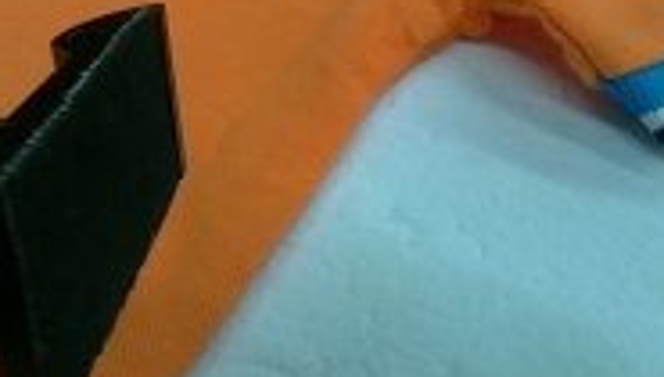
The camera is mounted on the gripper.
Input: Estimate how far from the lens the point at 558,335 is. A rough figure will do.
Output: 0.13 m
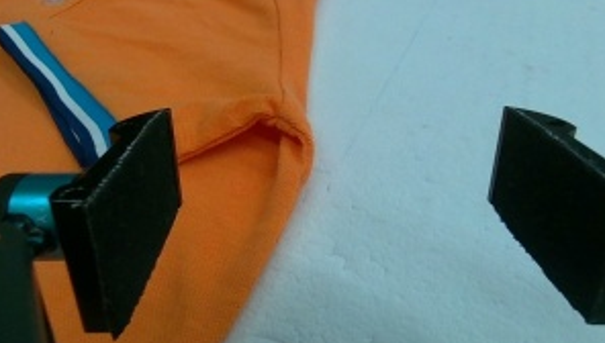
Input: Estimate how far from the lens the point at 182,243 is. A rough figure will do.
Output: 0.15 m
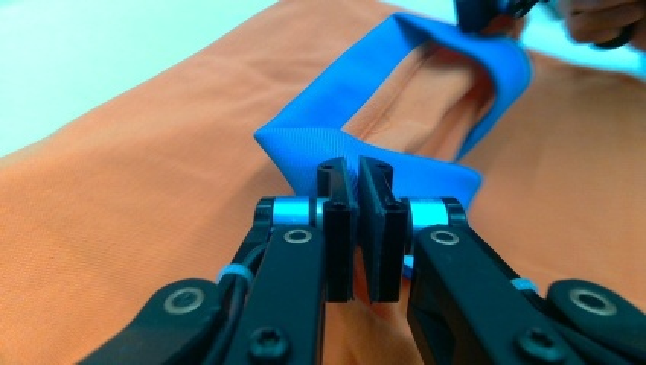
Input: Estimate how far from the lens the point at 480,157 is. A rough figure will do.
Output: 0.21 m
